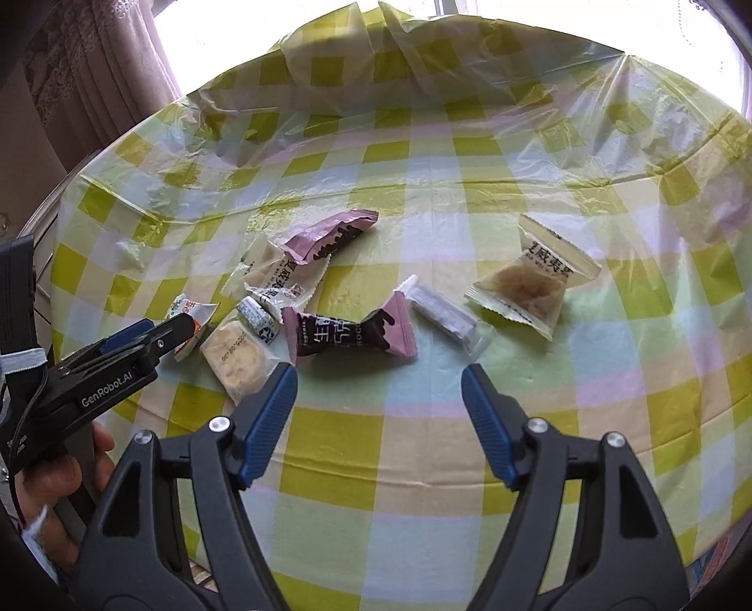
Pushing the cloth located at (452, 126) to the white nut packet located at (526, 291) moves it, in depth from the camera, closer
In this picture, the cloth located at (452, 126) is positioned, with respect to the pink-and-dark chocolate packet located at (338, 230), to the right.
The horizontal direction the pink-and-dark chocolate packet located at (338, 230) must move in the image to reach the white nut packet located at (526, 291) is right.
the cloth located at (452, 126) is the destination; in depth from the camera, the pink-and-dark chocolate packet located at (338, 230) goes farther
